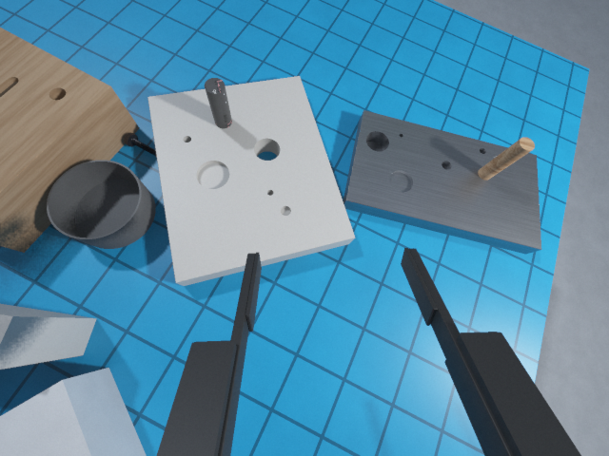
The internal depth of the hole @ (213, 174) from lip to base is 0.5 centimeters.
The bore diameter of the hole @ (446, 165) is 1.1 centimeters.
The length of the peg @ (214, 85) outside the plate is 4.9 centimeters.
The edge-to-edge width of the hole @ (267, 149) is 2.7 centimeters.
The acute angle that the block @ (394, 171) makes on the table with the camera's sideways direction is 13°.
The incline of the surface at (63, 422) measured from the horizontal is 0°.
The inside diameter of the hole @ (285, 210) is 1.0 centimeters.
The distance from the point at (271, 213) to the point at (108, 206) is 16.3 centimeters.
